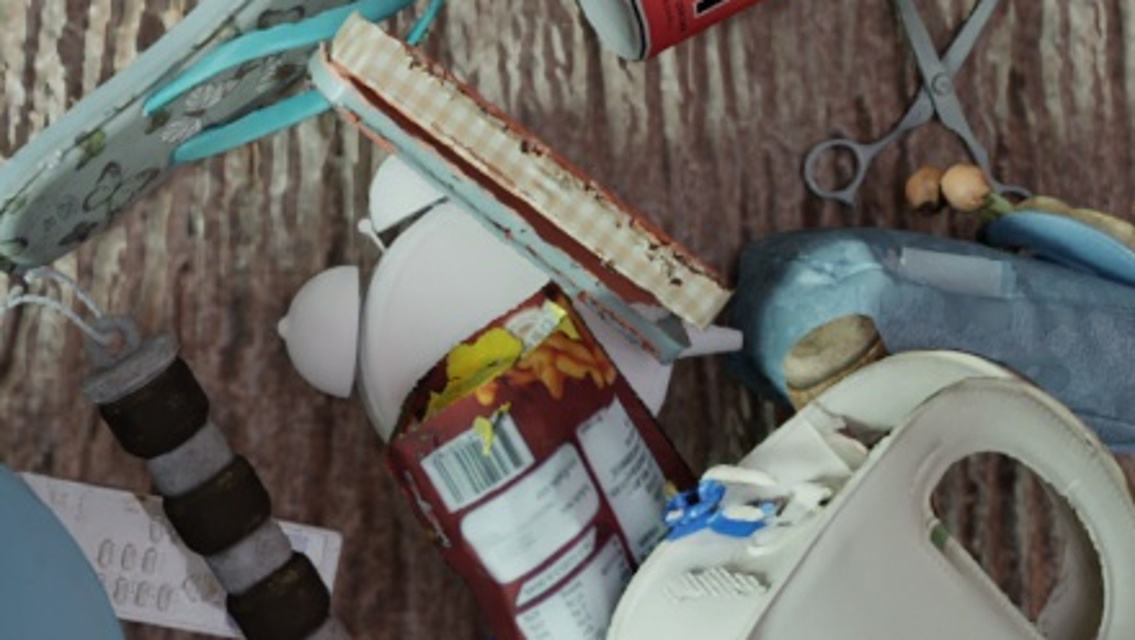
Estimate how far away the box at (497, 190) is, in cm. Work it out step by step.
Edges: (322, 42), (710, 328)
Physical span: about 18.0 cm
Span in pixels = sqrt((710 - 322)^2 + (328 - 42)^2) = 482 px
Focal length: about 2370 px
Depth = focal length * physical span / span in pixels = 2370 * 18.0 / 482 = 88.5 cm
